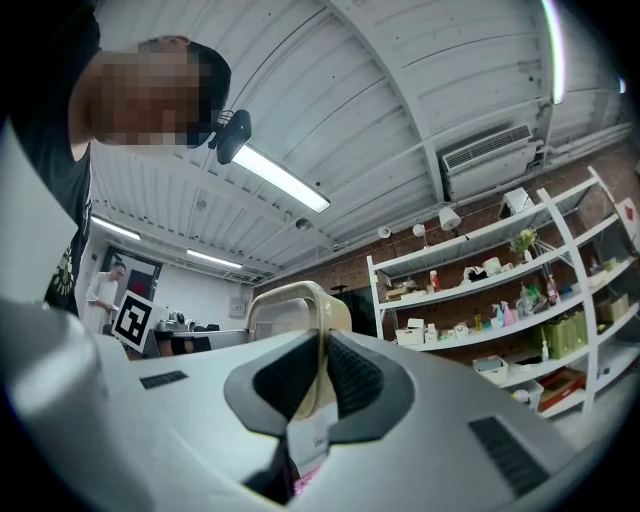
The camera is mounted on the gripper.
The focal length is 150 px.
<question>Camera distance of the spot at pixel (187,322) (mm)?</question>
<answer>2249 mm, roughly.</answer>
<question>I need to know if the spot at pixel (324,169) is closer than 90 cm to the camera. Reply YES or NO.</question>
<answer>NO</answer>
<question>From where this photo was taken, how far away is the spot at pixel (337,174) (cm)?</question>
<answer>Roughly 165.0 cm from the viewpoint.</answer>
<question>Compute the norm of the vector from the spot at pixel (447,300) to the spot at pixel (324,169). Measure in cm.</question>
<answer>Estimated: 208.2 cm.</answer>
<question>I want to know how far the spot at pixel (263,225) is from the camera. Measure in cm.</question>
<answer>247.0 cm from the camera.</answer>
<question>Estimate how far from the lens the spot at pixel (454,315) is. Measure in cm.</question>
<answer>Somewhere near 134.0 cm.</answer>
